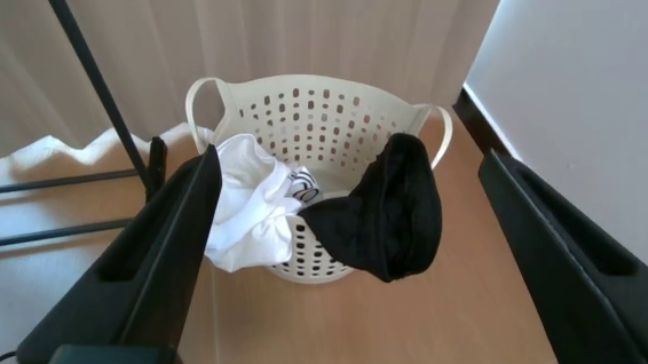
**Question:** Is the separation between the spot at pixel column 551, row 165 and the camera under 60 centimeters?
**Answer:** Nope.

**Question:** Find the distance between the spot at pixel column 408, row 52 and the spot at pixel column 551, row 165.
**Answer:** 47.6 centimeters.

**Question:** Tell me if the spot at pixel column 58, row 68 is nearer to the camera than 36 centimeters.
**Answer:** Nope.

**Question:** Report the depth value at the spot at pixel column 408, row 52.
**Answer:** 104.3 centimeters.

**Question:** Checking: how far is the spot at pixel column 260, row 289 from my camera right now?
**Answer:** 84.2 centimeters.

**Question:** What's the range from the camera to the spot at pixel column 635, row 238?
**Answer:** 72.3 centimeters.

